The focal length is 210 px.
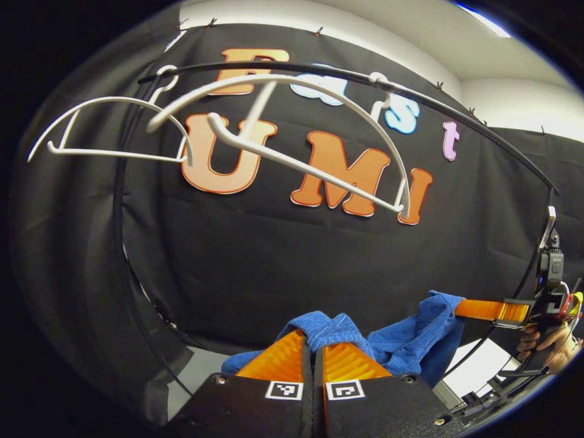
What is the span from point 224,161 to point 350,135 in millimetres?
454

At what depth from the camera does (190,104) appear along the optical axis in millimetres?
549

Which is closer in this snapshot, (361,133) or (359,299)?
(361,133)

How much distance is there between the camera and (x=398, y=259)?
2.918 ft

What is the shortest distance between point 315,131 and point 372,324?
1141mm

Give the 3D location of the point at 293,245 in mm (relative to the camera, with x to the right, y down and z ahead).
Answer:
(6, 115, 774)

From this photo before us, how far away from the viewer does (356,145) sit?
0.69 meters

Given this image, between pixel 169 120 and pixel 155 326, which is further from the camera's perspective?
pixel 155 326

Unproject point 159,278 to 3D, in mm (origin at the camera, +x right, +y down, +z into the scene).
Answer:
(-604, 292, 758)

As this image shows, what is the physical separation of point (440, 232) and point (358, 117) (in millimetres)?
776

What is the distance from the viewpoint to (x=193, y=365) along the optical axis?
0.79 meters

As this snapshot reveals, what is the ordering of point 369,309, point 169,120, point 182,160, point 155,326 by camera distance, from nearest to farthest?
point 182,160 → point 169,120 → point 155,326 → point 369,309

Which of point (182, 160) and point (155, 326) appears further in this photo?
point (155, 326)

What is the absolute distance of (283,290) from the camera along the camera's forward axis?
832 mm

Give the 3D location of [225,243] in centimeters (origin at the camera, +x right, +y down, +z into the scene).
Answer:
(-25.1, 10.0, 74.2)

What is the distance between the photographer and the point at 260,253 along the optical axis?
0.77 metres

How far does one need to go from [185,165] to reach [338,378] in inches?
29.01

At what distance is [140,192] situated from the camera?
623mm

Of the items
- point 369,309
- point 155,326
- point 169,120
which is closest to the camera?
point 169,120

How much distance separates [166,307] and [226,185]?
2.434 feet

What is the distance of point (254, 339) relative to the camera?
915 mm

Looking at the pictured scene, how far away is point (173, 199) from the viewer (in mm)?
670

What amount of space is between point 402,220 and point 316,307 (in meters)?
0.60
